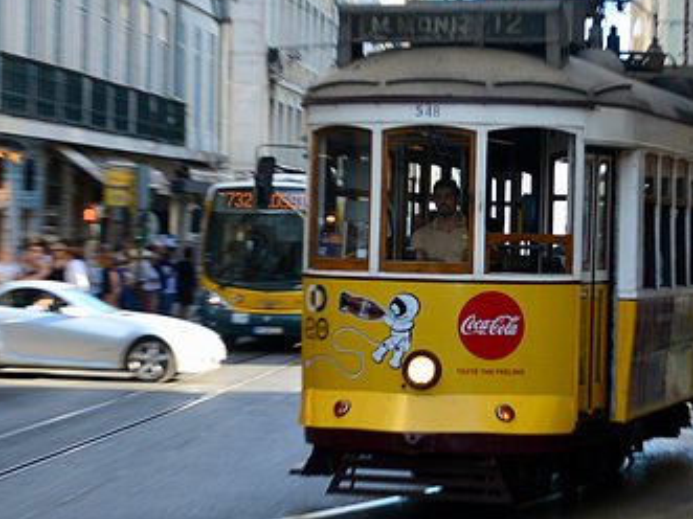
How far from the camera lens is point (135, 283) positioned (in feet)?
95.4

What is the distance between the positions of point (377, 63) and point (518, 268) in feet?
5.49

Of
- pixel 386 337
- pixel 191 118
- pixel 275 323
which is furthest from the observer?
pixel 191 118

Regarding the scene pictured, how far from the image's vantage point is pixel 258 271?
93.2 ft

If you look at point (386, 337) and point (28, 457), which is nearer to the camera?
point (386, 337)

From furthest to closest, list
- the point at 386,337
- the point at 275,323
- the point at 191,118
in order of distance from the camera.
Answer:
1. the point at 191,118
2. the point at 275,323
3. the point at 386,337

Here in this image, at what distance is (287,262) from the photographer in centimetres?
2834

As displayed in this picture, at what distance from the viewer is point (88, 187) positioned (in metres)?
36.2

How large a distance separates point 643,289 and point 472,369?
1.65 m

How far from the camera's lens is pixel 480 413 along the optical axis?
9973 mm

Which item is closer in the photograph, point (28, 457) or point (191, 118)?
point (28, 457)

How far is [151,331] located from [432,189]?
11560 mm

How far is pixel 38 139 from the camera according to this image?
103 ft

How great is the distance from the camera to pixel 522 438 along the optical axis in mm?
9967

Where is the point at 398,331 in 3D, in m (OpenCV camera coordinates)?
(0.32, 0.44, 10.08)

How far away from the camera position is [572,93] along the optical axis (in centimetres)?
1038

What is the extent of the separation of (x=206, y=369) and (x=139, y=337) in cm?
121

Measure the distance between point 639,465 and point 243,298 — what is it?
604 inches

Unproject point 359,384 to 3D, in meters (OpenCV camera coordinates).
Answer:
(0.08, 0.77, 10.13)

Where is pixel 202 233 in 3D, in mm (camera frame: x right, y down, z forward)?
(-2577, -467, 29190)

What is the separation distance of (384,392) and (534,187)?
1.60 m

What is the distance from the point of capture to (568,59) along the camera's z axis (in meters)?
10.7

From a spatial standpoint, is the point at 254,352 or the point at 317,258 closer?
the point at 317,258
